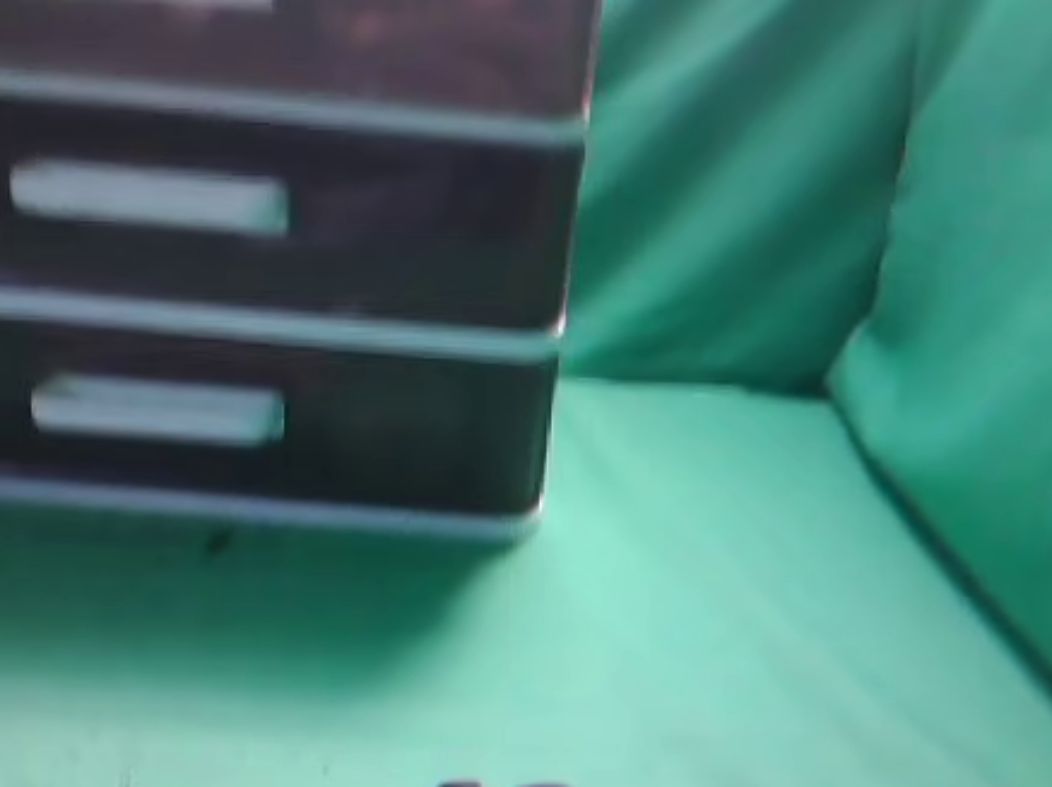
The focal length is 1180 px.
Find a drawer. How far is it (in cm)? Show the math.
Position in the image: (311, 220)
Endpoints: (159, 294), (174, 116)
Size in the image = sqrt((174 - 159)**2 + (294 - 116)**2) = 179 px
True size ~ 7.2 cm
Depth = focal length * true size / size in the image = 1180 * 7.2 / 179 = 47.5 cm
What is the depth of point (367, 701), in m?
0.436
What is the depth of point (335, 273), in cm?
48.6
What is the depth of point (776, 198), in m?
0.679
